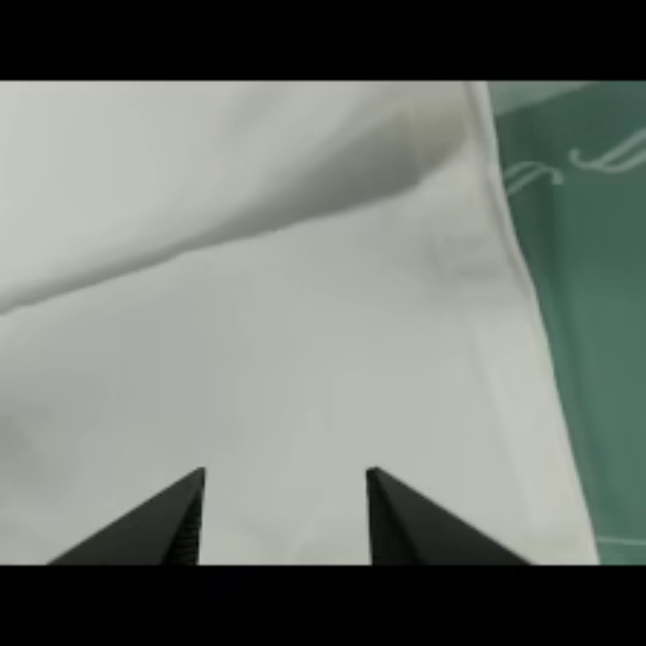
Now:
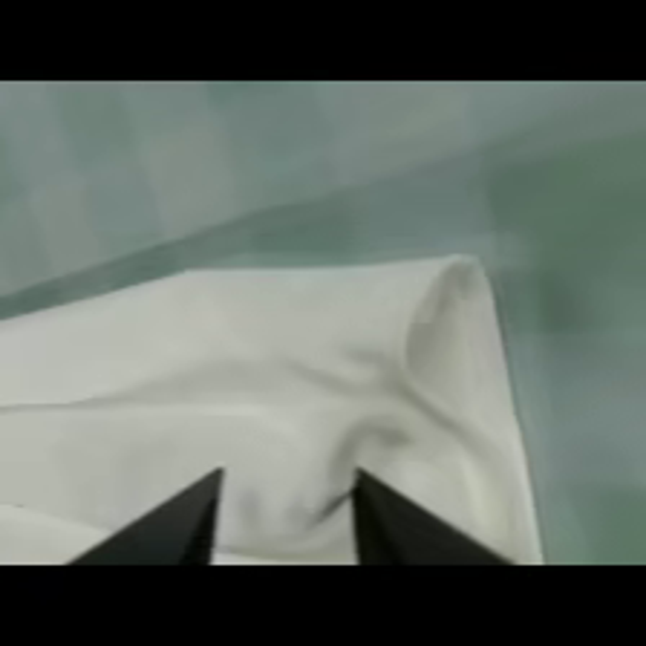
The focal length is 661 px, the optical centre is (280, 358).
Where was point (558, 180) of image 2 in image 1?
out of view
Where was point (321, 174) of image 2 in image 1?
out of view
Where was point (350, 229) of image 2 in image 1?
out of view
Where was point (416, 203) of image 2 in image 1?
out of view
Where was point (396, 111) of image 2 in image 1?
out of view
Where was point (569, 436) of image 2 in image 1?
out of view
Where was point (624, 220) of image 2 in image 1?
out of view
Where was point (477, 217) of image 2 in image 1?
out of view
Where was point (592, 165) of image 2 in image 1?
out of view
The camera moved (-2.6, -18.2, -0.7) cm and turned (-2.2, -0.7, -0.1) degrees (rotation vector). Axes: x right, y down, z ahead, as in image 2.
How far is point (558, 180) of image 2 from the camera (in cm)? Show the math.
Match in image 1: out of view, so can't triangulate
Depth by eye: about 15.6 cm
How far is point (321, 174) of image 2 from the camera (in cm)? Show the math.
Match in image 1: out of view, so can't triangulate
Depth by eye: about 19.7 cm
